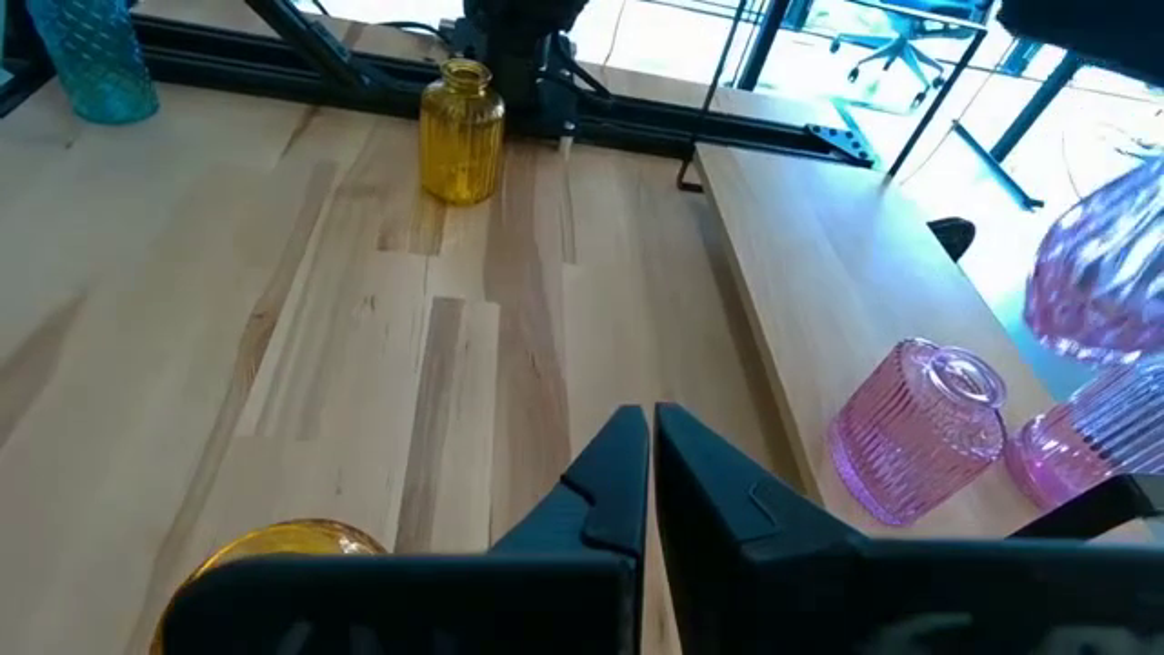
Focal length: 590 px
Any idea how wide the yellow vase seen at <462, 106> is?
Answer: Probably around 59 millimetres.
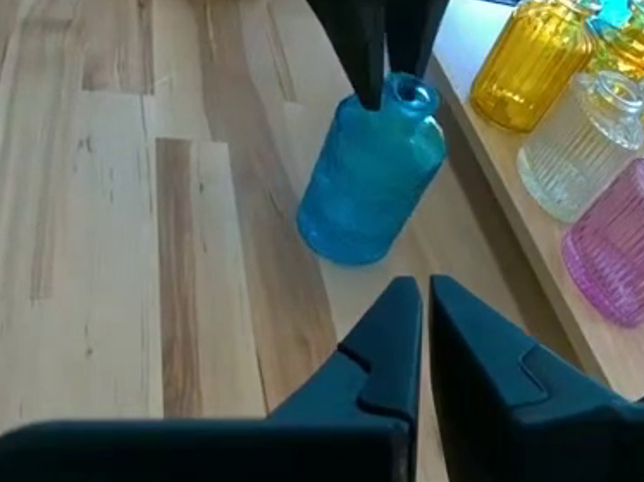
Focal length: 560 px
Any idea how wide the blue vase seen at <381, 159> is?
Answer: Probably around 56 millimetres.
